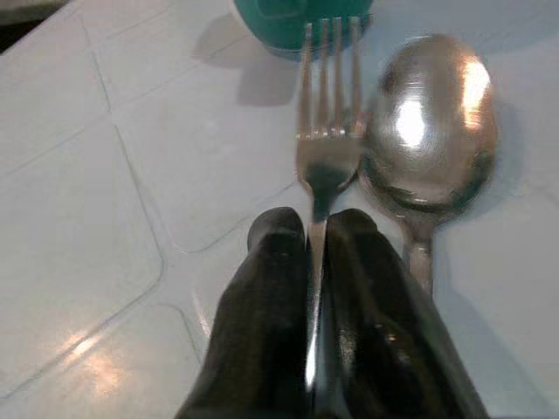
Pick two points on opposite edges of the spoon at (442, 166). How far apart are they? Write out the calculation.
Actual span: about 3.9 cm
Opposite edges: (364, 142), (486, 180)
Span in pixels = sqrt((486 - 364)^2 + (180 - 142)^2) = 128 px
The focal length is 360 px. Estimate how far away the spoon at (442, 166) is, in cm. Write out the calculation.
Distance = focal length * actual span / span in pixels = 360 * 3.9 / 128 = 11.0 cm
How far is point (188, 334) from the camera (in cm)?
9.3
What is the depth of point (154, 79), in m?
0.178
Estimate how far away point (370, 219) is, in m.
0.094
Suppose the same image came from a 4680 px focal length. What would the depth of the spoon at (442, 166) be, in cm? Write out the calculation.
Distance = focal length * actual span / span in pixels = 4680 * 3.9 / 128 = 142.6 cm
